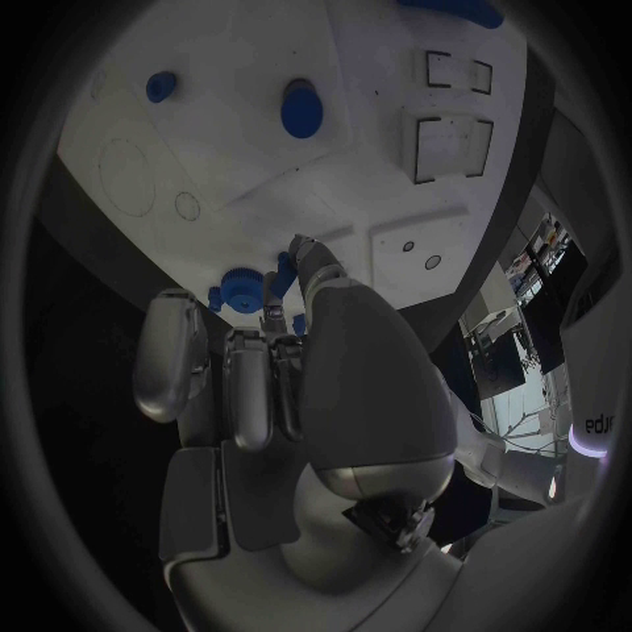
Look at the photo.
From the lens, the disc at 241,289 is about 184 millimeters away.
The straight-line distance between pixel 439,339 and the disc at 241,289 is 535 millimeters.
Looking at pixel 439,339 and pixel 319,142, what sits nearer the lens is pixel 319,142.
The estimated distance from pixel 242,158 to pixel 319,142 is 48 millimeters.
